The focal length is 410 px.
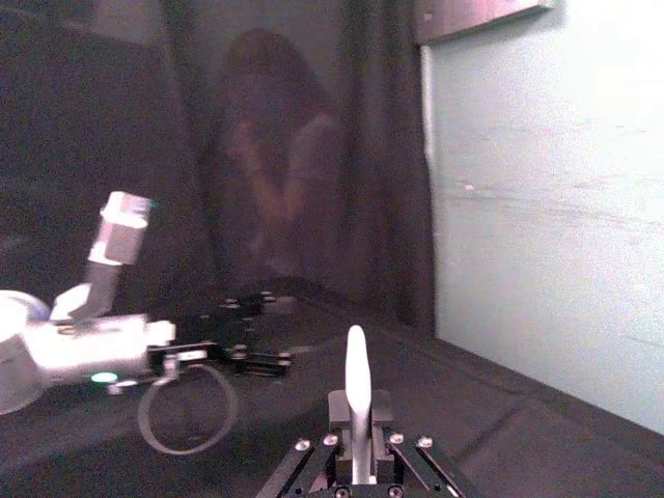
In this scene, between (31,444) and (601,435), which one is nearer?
(601,435)

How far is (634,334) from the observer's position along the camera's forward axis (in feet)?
2.17

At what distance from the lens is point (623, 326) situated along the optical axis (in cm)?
67.3

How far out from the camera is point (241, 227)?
2.835ft

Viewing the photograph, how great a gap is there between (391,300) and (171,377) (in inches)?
27.12

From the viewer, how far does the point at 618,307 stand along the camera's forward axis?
2.202 feet

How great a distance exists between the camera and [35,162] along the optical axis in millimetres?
665

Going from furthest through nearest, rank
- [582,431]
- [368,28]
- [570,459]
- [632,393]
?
[368,28], [632,393], [582,431], [570,459]

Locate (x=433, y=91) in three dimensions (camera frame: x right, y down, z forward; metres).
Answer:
(0.220, -0.342, 0.881)

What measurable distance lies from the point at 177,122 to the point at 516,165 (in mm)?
635

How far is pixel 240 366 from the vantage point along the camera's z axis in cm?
38.7

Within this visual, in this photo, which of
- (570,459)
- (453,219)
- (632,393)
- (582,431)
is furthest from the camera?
(453,219)

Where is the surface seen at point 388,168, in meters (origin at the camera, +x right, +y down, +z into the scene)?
(0.127, -0.180, 0.907)

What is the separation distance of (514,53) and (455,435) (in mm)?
651

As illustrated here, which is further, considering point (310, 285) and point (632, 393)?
point (310, 285)

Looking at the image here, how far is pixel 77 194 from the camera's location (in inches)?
27.76

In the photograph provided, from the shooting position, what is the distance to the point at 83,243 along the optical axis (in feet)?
2.39

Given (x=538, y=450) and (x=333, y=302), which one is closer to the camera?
(x=538, y=450)

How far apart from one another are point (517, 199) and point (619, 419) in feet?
1.52

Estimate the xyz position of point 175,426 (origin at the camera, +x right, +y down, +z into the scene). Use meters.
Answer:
(-0.175, 0.200, 0.457)

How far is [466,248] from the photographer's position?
0.90 meters

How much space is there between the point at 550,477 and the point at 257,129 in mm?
725

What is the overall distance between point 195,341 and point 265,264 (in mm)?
522
